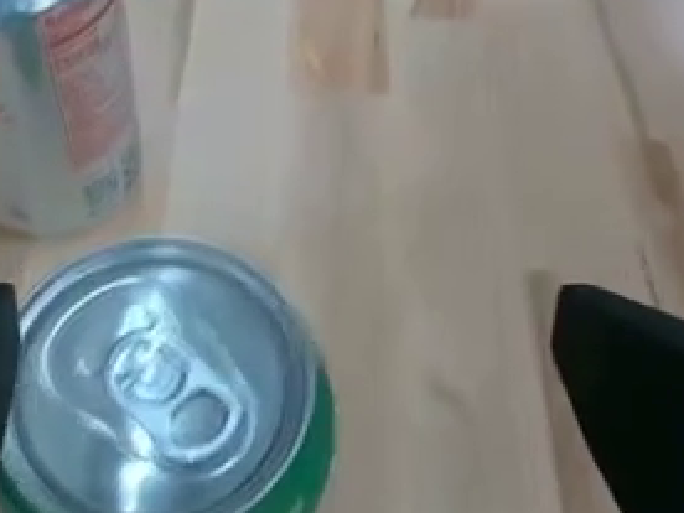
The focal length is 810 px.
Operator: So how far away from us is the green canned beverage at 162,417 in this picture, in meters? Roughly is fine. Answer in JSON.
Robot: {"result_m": 0.14}
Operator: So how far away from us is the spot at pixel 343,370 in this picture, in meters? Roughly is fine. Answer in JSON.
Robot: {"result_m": 0.27}
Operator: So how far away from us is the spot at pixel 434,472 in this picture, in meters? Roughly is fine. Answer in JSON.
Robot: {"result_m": 0.26}
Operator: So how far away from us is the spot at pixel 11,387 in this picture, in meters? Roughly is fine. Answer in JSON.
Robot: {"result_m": 0.10}
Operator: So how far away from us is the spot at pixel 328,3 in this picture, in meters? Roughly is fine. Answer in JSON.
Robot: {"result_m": 0.36}
